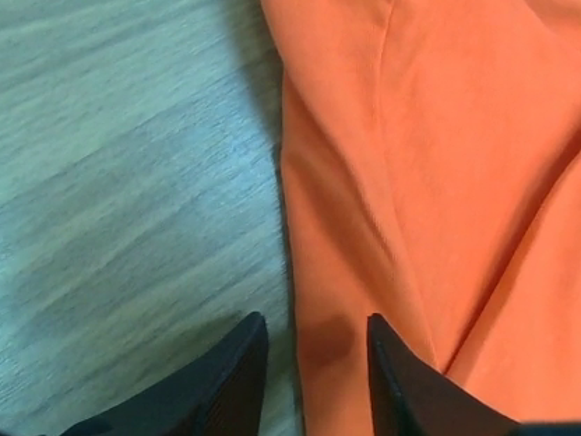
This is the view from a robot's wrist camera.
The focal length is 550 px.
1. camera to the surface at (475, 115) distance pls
6.6in.
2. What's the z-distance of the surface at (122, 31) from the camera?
5.6in.
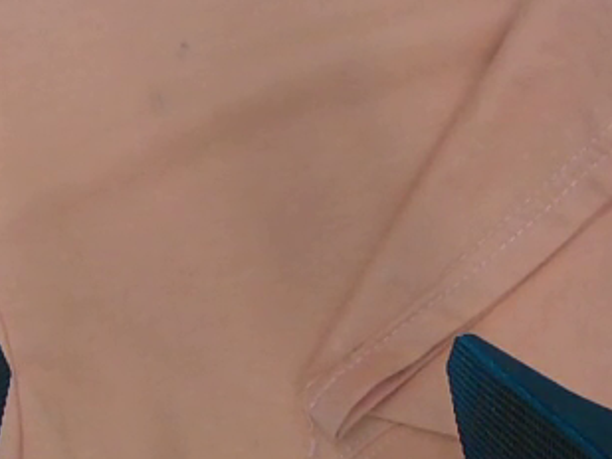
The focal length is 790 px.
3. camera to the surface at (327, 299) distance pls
10.7in.
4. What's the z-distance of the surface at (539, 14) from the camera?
10.6in.
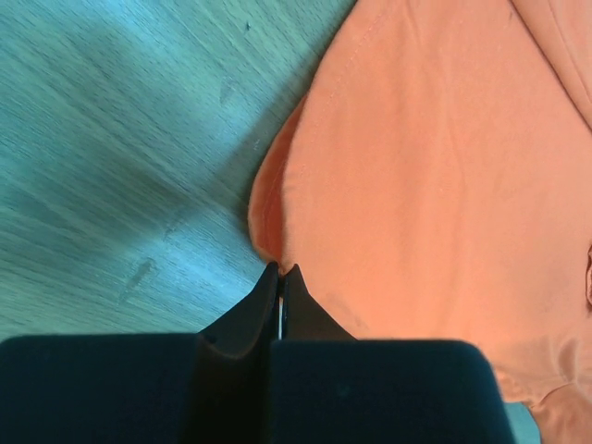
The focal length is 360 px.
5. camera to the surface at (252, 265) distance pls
7.5in.
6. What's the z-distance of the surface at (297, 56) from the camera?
6.3in.
